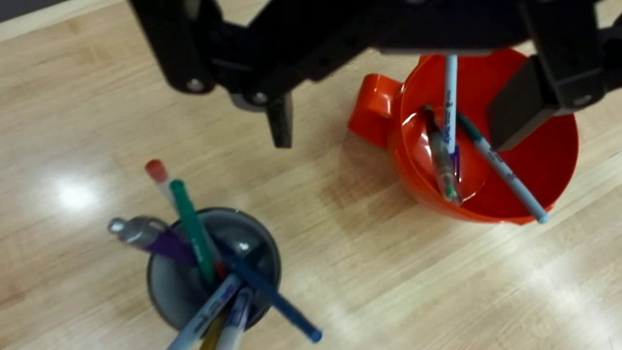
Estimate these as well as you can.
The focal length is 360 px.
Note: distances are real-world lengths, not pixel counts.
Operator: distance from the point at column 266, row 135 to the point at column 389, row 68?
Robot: 12.5 centimeters.
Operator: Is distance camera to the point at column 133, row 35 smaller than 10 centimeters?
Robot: No.
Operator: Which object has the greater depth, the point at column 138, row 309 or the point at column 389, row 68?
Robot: The point at column 389, row 68.
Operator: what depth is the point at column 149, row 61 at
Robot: 30.0 centimeters.
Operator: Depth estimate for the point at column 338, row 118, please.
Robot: 29.9 centimeters.
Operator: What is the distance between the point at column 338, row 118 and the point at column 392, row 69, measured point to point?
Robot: 7.0 centimeters.
